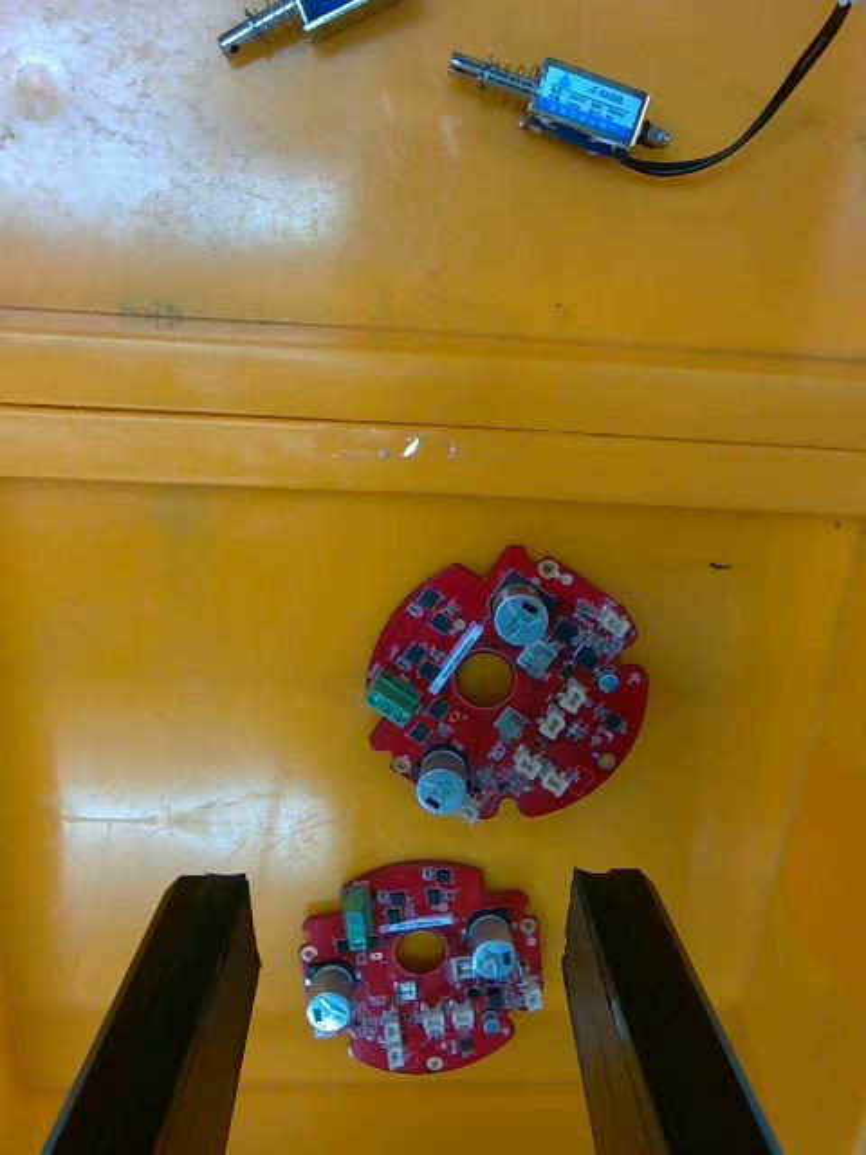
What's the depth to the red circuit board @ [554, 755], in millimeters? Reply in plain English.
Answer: The distance from the camera to the red circuit board @ [554, 755] is 237 millimeters.
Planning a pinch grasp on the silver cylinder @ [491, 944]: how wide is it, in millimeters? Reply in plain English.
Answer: A gripper closing on the silver cylinder @ [491, 944] needs an opening of about 15 millimeters.
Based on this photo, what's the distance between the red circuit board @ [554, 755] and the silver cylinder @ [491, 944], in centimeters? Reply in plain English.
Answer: Measured point to point, the red circuit board @ [554, 755] and the silver cylinder @ [491, 944] are 8 centimeters apart.
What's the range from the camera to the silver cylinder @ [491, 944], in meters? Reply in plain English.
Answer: The silver cylinder @ [491, 944] has a depth from the camera of 0.25 meters.
